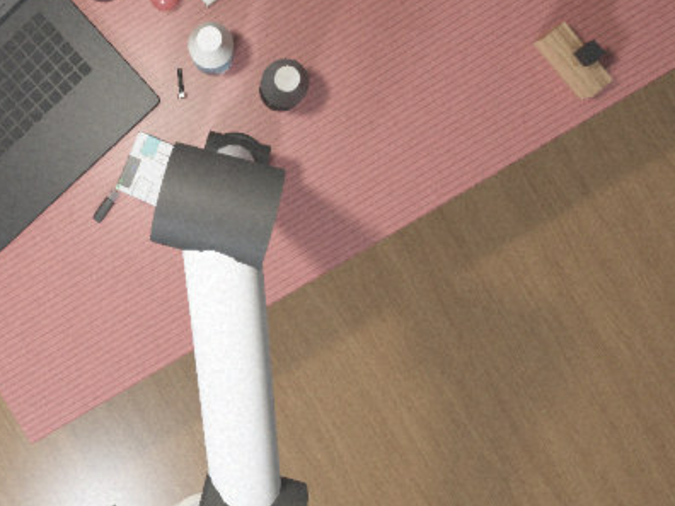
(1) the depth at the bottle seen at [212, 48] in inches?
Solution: About 37.5 in.
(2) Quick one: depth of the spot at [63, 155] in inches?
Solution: About 42.3 in.
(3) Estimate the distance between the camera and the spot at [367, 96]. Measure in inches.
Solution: About 44.4 in.
